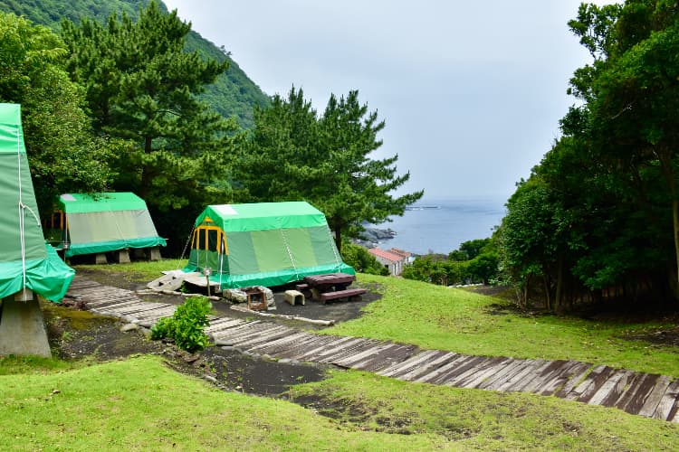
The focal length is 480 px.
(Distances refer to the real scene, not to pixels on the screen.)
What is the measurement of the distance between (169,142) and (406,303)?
55.5 feet

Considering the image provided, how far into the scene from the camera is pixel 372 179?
2669 cm

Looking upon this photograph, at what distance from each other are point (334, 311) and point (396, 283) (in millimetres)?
5748

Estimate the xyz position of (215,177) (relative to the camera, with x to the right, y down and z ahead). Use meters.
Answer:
(-6.46, -2.51, 24.69)

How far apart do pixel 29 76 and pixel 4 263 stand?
341 inches

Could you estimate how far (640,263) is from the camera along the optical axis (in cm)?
1199

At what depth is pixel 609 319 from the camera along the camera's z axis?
12852 mm

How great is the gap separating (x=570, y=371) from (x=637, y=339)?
3591mm

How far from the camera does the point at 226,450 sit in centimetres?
436

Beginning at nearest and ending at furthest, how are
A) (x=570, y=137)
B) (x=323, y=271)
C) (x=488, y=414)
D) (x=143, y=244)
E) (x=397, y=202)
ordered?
(x=488, y=414)
(x=570, y=137)
(x=323, y=271)
(x=143, y=244)
(x=397, y=202)

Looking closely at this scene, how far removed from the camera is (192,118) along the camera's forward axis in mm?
25281

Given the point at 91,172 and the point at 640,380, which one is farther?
the point at 91,172

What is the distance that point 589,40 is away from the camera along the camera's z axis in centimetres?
1334

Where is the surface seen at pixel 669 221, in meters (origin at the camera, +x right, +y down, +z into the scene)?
(8.33, -0.13, 12.01)

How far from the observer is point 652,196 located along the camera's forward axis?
39.4 feet

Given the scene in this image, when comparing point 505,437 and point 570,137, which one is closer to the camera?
point 505,437

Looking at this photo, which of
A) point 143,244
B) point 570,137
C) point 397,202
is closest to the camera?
point 570,137

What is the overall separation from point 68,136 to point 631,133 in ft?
47.3

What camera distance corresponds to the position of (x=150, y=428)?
470 cm

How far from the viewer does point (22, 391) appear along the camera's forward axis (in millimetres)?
5266

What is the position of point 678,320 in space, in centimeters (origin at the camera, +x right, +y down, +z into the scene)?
(800, 223, 1122)

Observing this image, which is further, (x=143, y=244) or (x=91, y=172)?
(x=143, y=244)

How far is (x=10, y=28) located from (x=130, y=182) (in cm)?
1391
